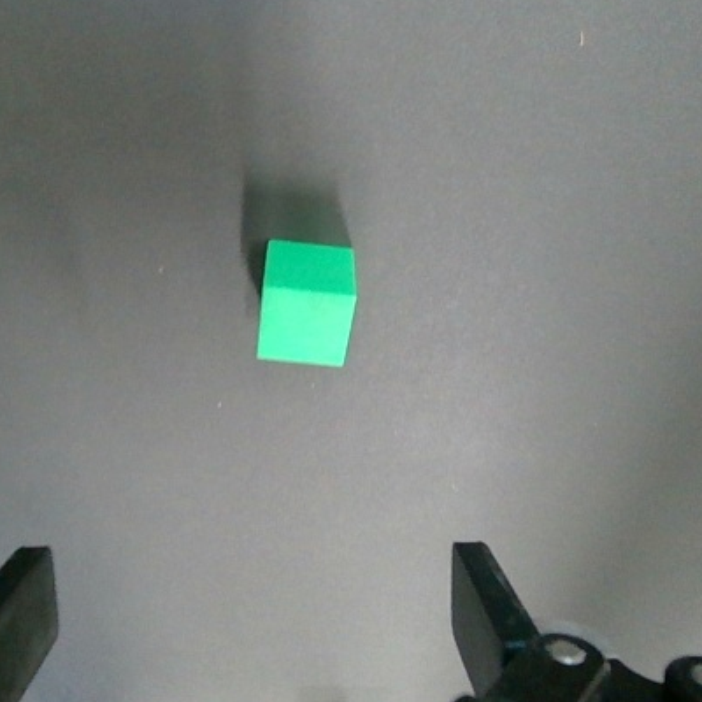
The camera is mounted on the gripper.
Straight-line distance, gripper fingertips to the green cube? In cm, please.
=> 12.5 centimeters
